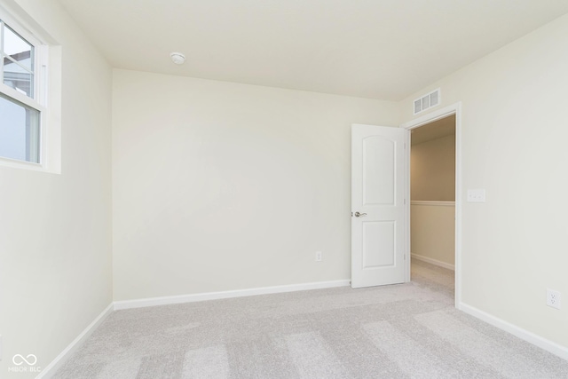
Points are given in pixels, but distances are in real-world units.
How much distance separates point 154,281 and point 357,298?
2.19 meters

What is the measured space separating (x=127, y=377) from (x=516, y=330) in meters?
2.90

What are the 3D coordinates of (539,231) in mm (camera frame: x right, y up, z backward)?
(1955, -320, -1937)

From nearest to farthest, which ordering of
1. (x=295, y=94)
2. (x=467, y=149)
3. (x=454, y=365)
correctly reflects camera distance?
(x=454, y=365) < (x=467, y=149) < (x=295, y=94)

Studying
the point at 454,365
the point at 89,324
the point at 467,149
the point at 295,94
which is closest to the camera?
the point at 454,365

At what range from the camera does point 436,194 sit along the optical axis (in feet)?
17.7

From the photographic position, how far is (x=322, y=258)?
3.17 m

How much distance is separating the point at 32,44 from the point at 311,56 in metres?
2.04

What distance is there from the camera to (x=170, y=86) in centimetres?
271

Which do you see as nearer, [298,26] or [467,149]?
[298,26]

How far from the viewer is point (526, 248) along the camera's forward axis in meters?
2.02

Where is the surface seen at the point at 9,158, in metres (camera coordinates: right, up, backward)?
(-1.52, 0.17, -1.39)

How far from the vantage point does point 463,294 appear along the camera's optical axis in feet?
8.22

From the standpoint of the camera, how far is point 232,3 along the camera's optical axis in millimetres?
1722

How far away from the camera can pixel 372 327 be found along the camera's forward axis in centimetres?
217

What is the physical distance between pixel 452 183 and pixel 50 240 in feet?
19.6

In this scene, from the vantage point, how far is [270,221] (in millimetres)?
3002

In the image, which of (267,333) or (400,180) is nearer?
(267,333)

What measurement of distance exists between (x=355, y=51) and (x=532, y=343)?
276cm

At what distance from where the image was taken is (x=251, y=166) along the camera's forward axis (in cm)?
294

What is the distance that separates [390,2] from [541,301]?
245 cm

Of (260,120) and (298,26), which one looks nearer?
(298,26)

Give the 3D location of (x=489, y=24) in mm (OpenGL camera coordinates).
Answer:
(1552, 1247, -1909)
